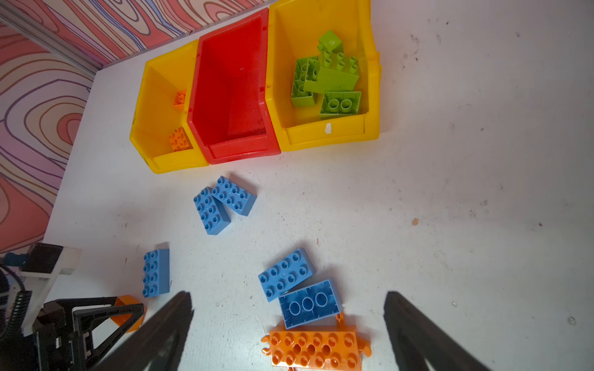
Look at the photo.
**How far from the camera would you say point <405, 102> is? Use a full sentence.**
Seen from the camera, point <405, 102> lies at a depth of 10.6 in.

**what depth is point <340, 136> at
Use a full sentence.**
Point <340, 136> is at a depth of 10.0 in.

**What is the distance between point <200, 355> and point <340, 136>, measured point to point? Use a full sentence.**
Point <340, 136> lies at a distance from point <200, 355> of about 12.8 in.

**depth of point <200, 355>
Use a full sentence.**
The camera sees point <200, 355> at a depth of 11.0 in.

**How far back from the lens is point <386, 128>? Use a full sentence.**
The estimated depth of point <386, 128> from the camera is 10.6 in.

